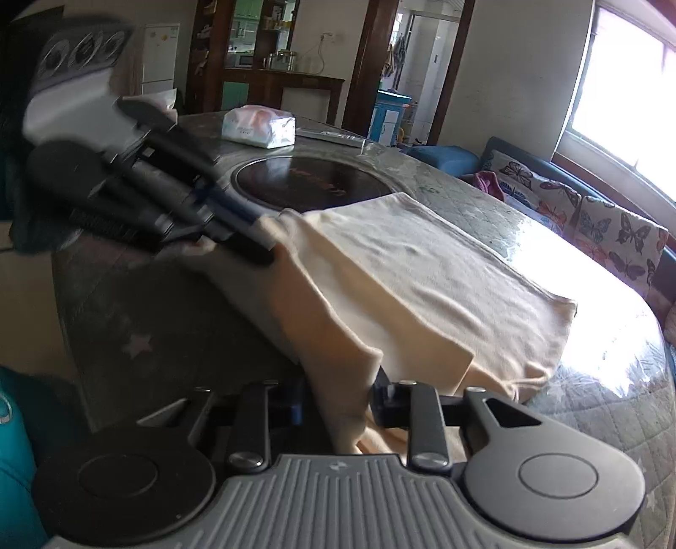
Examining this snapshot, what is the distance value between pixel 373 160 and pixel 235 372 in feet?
1.67

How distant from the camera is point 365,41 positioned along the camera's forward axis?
1.85 meters

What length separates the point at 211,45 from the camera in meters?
2.97

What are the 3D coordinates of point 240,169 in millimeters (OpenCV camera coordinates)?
(-143, -182, 421)

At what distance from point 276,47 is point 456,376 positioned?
3.80 m

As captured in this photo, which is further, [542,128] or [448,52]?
[448,52]

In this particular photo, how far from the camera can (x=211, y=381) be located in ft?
0.53

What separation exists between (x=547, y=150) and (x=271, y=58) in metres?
2.26

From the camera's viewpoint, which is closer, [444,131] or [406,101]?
[444,131]

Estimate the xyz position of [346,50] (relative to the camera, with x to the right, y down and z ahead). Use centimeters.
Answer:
(7.0, -198.3, 199.0)

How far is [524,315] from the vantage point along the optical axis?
25.7 centimetres

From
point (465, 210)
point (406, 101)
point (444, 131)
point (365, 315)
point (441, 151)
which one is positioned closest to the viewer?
point (365, 315)

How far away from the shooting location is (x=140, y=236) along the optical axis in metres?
0.13

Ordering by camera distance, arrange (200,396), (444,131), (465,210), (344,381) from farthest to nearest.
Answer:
(444,131) > (465,210) > (344,381) > (200,396)

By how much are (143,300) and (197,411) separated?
16.2 centimetres

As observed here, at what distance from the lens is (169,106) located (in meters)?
0.47

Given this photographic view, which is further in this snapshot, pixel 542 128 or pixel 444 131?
pixel 444 131

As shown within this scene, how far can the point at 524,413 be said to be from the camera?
70 mm

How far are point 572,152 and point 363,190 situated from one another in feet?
7.87

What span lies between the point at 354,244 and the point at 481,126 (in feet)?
6.39

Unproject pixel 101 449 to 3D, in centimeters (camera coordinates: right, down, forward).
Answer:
(-5.1, 3.4, 4.7)

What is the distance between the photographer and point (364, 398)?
12.1cm

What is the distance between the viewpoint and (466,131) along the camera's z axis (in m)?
1.75
